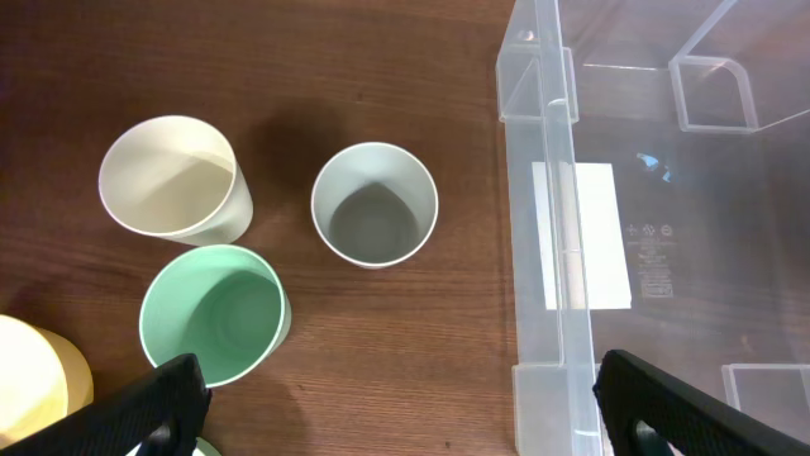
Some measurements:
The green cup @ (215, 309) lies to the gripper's left.
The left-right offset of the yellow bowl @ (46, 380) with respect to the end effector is twenty-five centimetres left.
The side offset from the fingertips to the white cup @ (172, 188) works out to seventeen centimetres left.
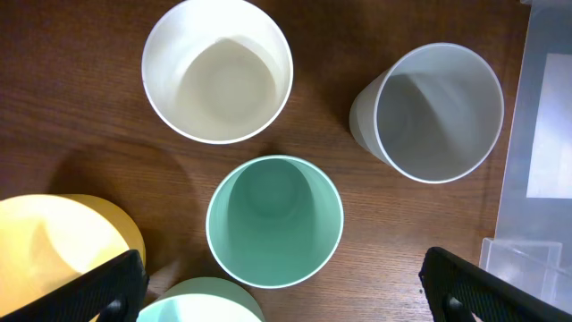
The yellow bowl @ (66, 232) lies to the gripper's left.
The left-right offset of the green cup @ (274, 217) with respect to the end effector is one centimetre left.
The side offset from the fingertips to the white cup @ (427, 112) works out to eleven centimetres right.
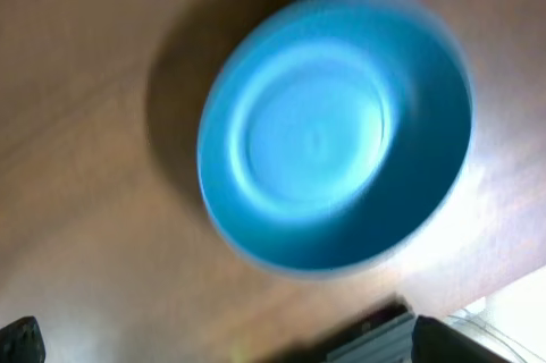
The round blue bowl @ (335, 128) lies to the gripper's right.
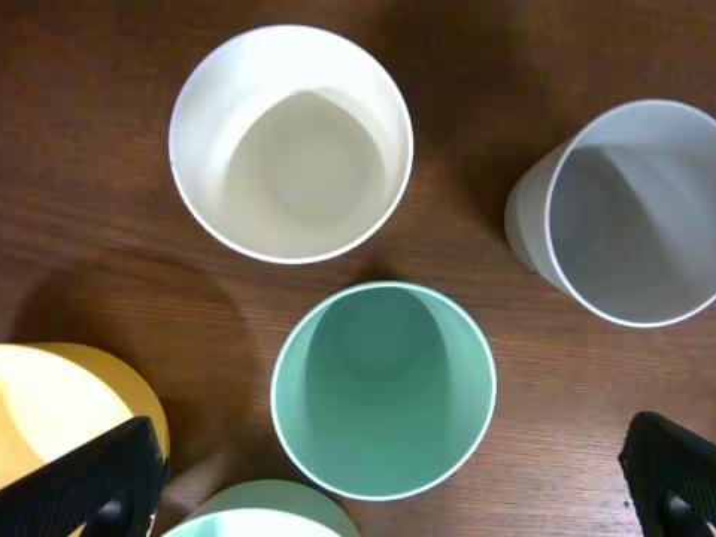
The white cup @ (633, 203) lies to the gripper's right.
